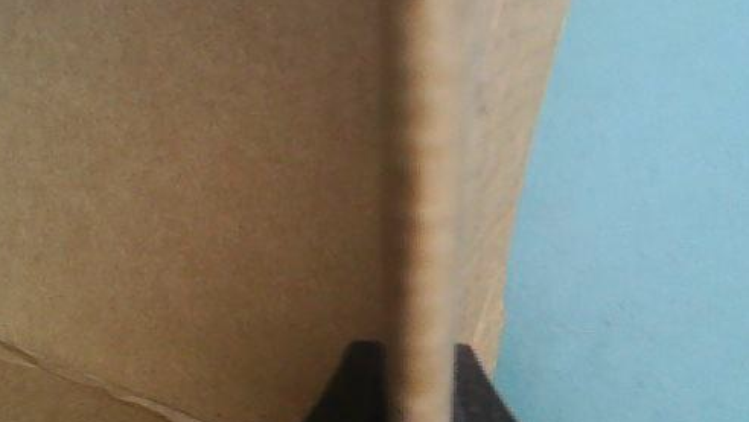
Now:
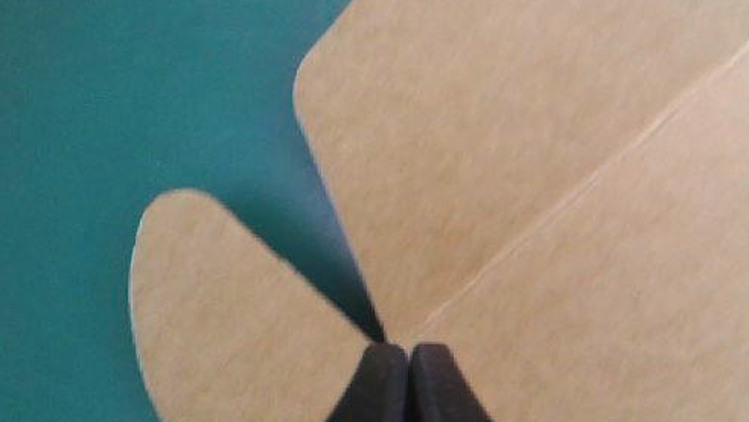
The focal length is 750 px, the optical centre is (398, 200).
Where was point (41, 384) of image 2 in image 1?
out of view
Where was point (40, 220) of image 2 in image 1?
out of view
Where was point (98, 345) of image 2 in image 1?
out of view
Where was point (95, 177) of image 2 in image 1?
out of view
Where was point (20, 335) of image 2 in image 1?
out of view
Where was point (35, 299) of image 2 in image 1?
out of view
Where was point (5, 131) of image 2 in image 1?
out of view
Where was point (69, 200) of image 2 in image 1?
out of view
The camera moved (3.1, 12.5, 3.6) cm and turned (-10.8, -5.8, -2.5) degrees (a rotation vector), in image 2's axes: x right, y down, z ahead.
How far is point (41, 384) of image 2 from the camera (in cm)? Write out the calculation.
Same point in image 1: out of view, so can't triangulate
Depth ~ 30.7 cm
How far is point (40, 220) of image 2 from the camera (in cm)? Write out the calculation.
Same point in image 1: out of view, so can't triangulate
Depth ~ 30.7 cm
